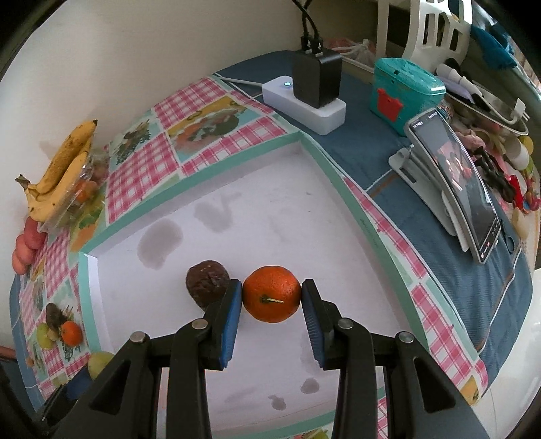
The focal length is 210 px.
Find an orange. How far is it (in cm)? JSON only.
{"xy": [271, 291], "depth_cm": 11.3}
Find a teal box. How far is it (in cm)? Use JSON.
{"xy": [404, 90], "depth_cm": 15.4}
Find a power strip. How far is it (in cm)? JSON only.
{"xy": [324, 119], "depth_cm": 20.5}
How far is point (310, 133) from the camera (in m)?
0.23
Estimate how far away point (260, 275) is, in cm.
11.9
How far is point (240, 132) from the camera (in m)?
0.23
